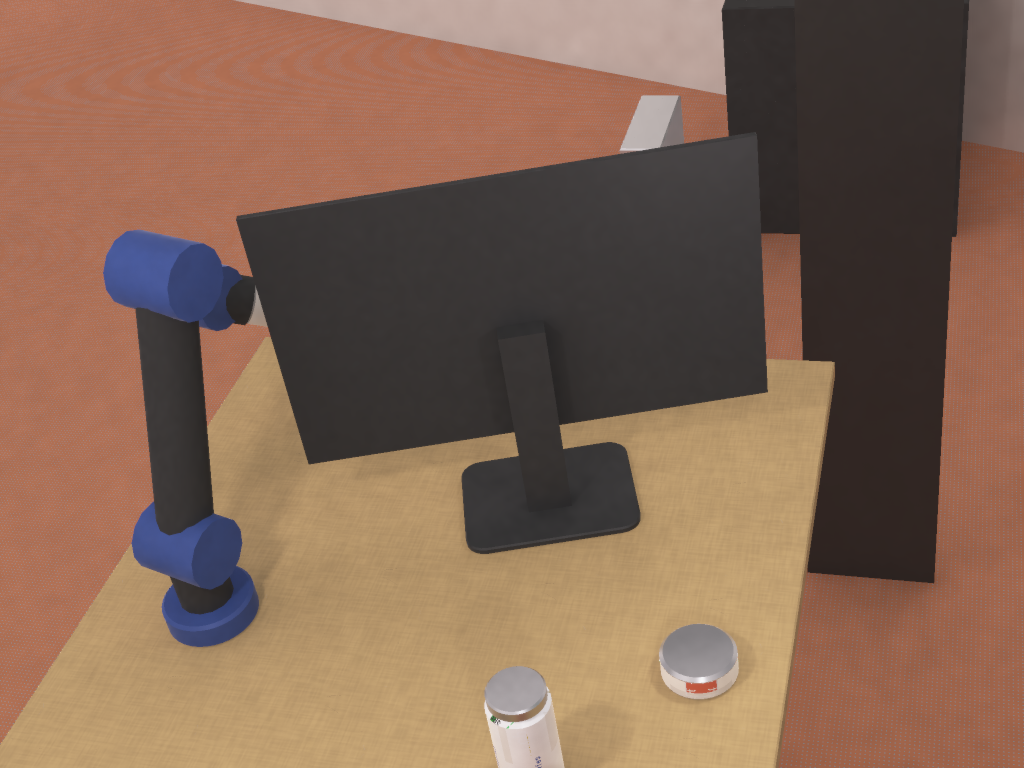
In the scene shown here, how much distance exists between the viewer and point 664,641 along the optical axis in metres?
1.583

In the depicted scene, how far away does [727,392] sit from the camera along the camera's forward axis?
175.9 cm

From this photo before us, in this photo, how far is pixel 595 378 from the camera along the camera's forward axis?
1731 mm

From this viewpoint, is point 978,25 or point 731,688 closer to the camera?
point 731,688

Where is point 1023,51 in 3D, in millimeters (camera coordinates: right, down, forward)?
(1415, -920, 3982)

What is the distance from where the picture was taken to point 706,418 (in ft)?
6.332

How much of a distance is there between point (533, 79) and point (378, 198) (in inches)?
139.35

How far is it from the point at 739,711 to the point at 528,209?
58.8 centimetres

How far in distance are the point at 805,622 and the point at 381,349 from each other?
1.481 meters

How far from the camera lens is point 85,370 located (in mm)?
3940

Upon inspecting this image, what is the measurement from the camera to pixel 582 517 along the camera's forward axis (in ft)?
5.890

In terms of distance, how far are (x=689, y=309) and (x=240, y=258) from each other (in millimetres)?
2826

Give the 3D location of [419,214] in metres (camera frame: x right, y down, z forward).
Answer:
(-0.101, -0.186, 1.579)

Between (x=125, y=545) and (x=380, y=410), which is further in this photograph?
(x=125, y=545)

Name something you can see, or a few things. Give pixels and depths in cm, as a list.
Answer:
- jar (522, 720): 139.9 cm

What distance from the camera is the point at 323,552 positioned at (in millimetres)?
1826

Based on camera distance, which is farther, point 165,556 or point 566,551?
point 566,551

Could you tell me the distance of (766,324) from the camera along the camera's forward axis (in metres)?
3.669
